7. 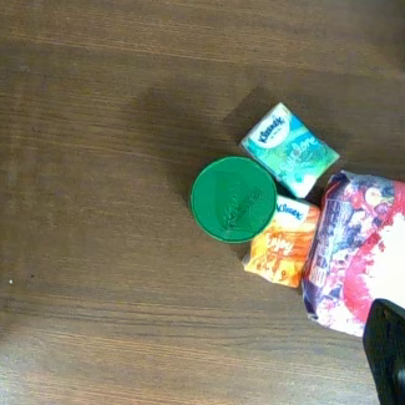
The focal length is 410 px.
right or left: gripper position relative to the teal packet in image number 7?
left
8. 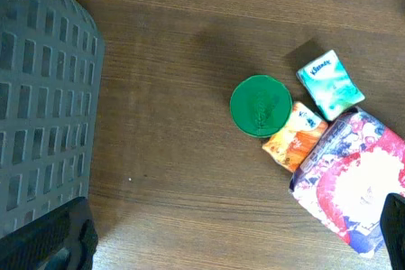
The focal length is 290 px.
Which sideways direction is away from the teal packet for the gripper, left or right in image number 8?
left
